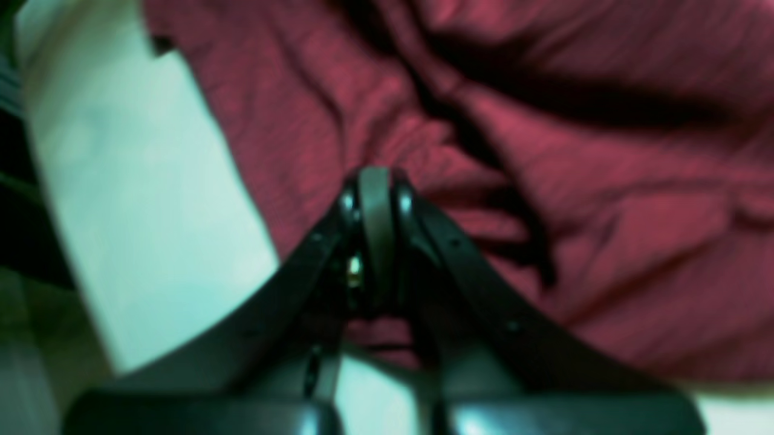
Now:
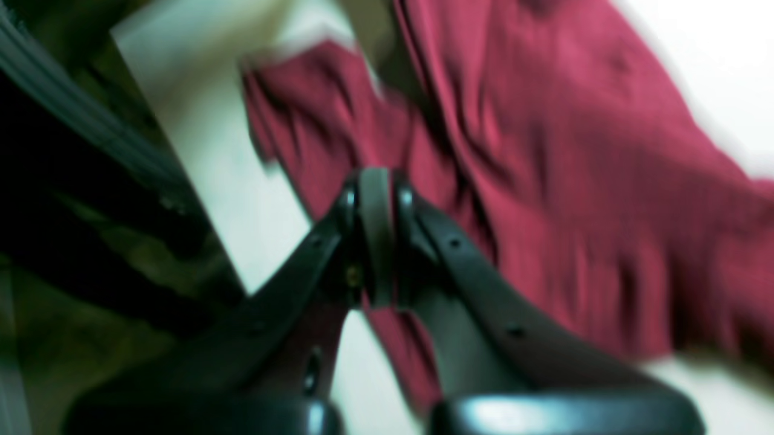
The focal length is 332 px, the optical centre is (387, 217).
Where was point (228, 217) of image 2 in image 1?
[88, 212]
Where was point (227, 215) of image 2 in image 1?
[86, 210]
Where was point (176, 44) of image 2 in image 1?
out of view
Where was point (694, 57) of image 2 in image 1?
out of view
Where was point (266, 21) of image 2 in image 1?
out of view
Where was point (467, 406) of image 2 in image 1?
on the gripper
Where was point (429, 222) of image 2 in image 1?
on the gripper
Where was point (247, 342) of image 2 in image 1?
on the gripper
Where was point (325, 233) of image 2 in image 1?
on the gripper
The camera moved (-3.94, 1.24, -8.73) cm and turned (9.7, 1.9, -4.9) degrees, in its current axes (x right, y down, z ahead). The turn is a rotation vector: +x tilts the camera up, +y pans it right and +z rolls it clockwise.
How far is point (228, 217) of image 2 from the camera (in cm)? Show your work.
In image 1: (88, 212)
Lens distortion: small
Without the rotation = (88, 212) rotated by (-9.7, -1.9, 4.9) degrees = (65, 242)
Disparity in x = 65 - 228 = -163 px
Pixels from centre = 65 - 387 = -322 px
Depth = (focal length * move right - pixels from centre * move ahead) / disparity = (332 * (-3.94) - (-322) * (-8.73)) / (-163) = (-1308.08 - 2811.06) / (-163) = -4119.14 / (-163) = 25.3 cm
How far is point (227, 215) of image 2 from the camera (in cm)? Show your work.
In image 1: (86, 210)
Lens distortion: small
Without the rotation = (86, 210) rotated by (-9.7, -1.9, 4.9) degrees = (63, 240)
Disparity in x = 63 - 227 = -164 px
Pixels from centre = 63 - 387 = -324 px
Depth = (focal length * move right - pixels from centre * move ahead) / disparity = (332 * (-3.94) - (-324) * (-8.73)) / (-164) = (-1308.08 - 2828.52) / (-164) = -4136.6 / (-164) = 25.2 cm
